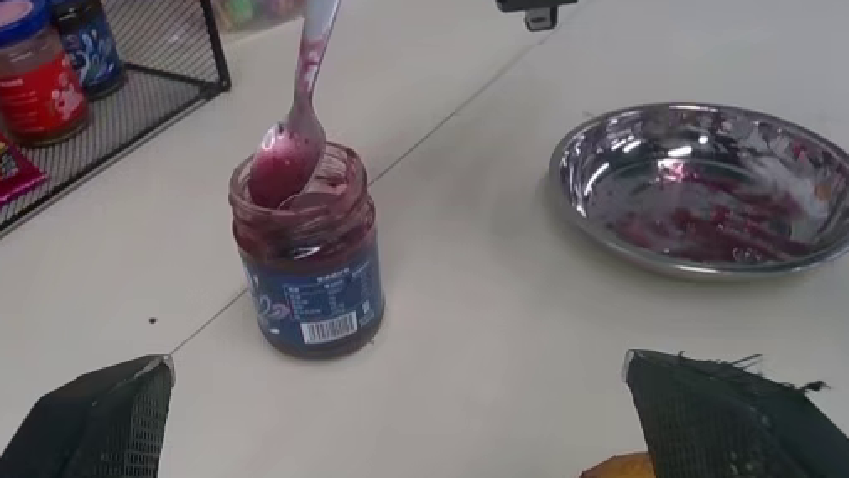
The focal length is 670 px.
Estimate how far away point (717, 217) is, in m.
0.32
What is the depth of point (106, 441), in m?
0.07
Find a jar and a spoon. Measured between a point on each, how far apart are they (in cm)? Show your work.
Jar: at (307, 250), depth ≈ 25.3 cm
Spoon: at (289, 153), depth ≈ 25.3 cm
Difference in the image plane ≈ 3.8 cm
Depth difference = 25.3 - 25.3 = 0.0 cm
Distance = sqrt(difference in the image plane^2 + depth difference^2) = sqrt(3.8^2 + 0.0^2) = 3.8 cm
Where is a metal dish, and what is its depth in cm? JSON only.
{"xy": [700, 192], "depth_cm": 33.8}
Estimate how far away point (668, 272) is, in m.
0.29
